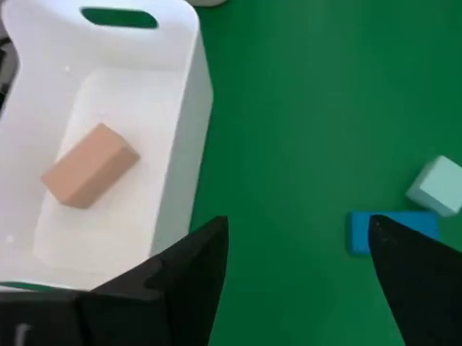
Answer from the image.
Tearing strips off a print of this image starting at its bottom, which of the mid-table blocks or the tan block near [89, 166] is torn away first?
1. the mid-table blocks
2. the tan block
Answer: 1.
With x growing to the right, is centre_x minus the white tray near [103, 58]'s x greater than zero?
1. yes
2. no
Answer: 1.
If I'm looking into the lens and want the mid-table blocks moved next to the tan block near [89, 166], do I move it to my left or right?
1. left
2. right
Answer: 2.
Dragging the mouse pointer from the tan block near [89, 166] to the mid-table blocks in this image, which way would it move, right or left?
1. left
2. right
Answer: 2.
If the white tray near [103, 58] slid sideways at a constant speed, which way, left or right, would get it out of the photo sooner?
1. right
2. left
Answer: 2.
